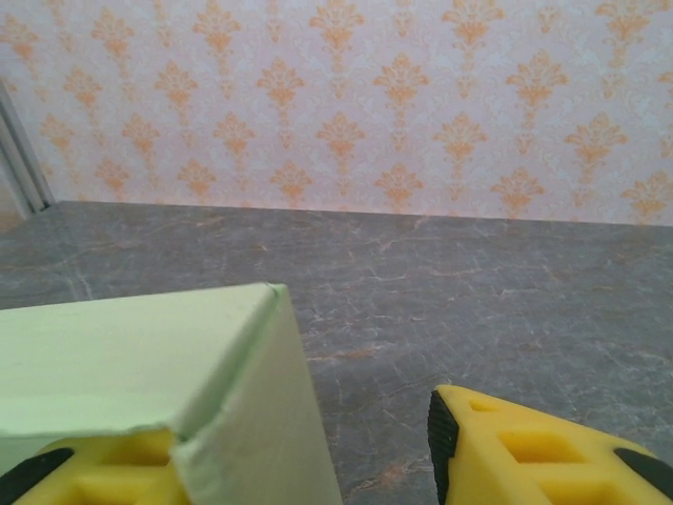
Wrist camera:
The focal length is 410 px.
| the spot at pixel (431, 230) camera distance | 19.2 inches |
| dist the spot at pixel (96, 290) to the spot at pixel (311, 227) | 9.6 inches |
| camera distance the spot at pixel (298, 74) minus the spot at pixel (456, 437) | 15.9 inches |
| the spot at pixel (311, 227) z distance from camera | 20.1 inches |
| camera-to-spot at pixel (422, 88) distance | 18.0 inches |
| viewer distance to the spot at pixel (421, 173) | 19.9 inches |
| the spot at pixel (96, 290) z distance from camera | 16.4 inches |
